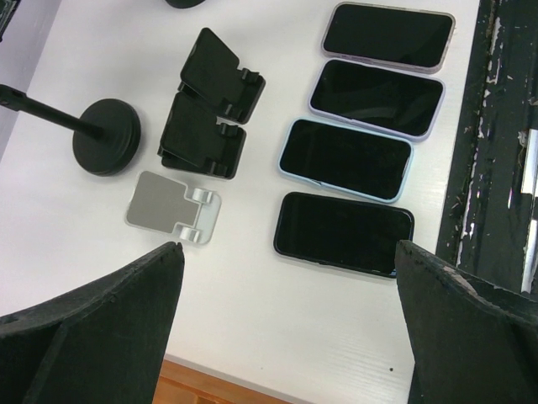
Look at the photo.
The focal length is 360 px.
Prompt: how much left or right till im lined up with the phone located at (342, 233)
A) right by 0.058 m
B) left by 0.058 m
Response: A

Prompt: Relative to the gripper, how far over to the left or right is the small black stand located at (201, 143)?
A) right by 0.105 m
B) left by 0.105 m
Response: B

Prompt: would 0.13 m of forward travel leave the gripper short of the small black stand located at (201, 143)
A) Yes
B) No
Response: A

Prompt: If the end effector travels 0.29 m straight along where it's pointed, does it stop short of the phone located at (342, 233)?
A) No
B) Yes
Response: A

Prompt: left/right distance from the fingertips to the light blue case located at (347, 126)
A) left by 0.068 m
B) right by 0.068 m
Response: B

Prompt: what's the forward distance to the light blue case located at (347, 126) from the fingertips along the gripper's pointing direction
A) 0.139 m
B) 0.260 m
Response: B

